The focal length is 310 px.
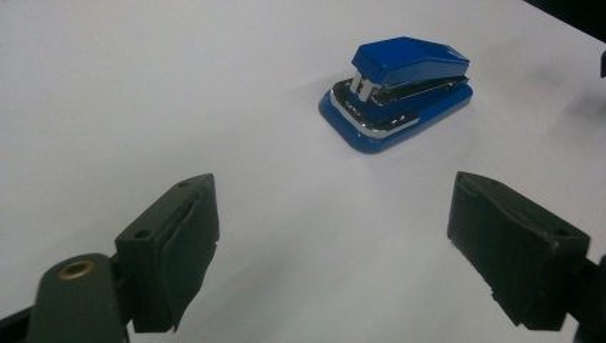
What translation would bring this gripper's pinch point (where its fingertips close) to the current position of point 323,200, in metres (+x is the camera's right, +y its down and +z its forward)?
(0.002, 0.009, 0.062)

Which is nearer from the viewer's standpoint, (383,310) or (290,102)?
(383,310)

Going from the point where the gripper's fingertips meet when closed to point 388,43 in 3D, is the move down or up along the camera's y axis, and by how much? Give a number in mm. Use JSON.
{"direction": "up", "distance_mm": 86}

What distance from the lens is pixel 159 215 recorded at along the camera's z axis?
0.239 feet

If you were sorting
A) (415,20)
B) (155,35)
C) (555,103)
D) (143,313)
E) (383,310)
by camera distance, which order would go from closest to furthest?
1. (143,313)
2. (383,310)
3. (155,35)
4. (555,103)
5. (415,20)

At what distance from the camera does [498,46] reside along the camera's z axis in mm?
349

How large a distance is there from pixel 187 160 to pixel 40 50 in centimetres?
13.8

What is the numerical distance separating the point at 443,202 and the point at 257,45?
0.188m

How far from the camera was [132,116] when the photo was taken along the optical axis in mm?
188

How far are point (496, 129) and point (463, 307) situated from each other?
16.1 cm

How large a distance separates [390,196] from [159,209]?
0.141 m

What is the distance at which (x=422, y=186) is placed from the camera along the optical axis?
196 mm

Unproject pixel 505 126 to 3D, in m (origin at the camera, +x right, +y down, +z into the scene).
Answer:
(0.167, -0.037, 0.254)

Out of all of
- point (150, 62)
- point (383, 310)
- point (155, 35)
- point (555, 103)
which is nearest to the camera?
point (383, 310)

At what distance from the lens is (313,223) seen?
16.5cm

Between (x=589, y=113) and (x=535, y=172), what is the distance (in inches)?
5.41

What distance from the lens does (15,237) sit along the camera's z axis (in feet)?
0.441

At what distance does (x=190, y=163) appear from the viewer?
175 mm

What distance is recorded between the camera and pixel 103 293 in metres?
0.054

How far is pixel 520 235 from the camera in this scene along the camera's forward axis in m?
0.068

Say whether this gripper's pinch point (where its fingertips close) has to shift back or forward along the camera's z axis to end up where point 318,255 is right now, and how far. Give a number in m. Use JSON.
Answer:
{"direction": "forward", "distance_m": 0.042}

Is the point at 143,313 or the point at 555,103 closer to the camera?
the point at 143,313

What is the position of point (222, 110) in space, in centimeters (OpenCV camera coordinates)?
(-5.3, -4.0, 20.5)

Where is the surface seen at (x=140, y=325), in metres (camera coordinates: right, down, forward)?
(-0.036, 0.034, 0.067)

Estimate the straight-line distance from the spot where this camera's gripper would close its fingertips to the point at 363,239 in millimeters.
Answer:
63

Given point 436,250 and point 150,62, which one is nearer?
point 436,250
